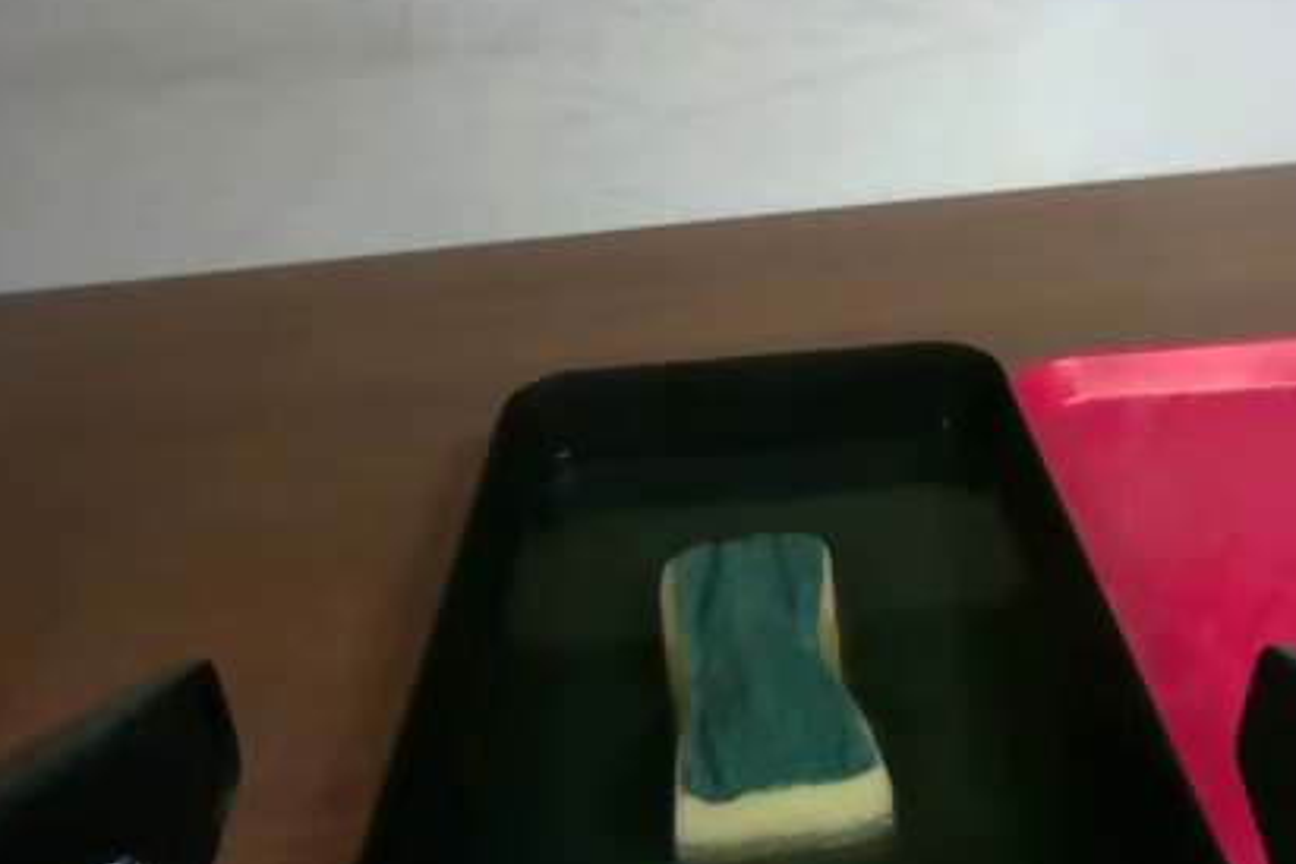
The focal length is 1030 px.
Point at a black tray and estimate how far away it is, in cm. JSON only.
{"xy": [856, 449], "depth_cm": 40.8}
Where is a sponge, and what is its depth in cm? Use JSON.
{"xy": [786, 789], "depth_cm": 25.5}
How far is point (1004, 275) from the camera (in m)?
0.538
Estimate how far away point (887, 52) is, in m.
0.587
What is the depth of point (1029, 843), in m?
0.258
